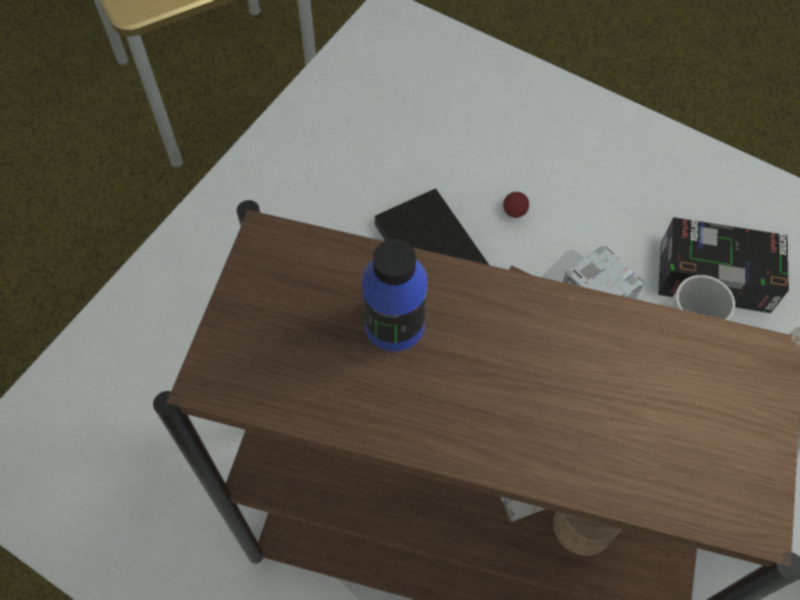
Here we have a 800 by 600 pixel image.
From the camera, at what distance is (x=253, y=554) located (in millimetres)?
1066

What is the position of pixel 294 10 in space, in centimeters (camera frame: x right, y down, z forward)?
(-28.9, -79.3, 244.9)

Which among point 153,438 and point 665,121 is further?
point 665,121

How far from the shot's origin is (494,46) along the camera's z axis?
5.001 feet

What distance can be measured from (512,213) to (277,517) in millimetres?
556

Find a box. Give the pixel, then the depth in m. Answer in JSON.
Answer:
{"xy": [726, 261], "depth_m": 1.241}

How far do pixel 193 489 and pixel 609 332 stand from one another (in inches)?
25.93

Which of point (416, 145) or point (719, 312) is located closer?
point (719, 312)

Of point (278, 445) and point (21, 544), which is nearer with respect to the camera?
point (278, 445)

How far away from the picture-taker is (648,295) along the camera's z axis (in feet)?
4.240

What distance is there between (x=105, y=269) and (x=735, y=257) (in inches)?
55.05

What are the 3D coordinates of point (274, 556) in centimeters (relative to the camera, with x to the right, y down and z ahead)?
(-15.4, 31.4, 109.6)

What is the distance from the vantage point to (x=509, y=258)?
4.335ft

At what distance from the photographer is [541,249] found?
1329 millimetres

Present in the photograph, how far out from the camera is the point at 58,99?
2292mm

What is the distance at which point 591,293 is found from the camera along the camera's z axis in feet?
2.361

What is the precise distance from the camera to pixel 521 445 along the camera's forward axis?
0.658 m

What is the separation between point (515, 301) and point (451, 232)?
60.4 centimetres
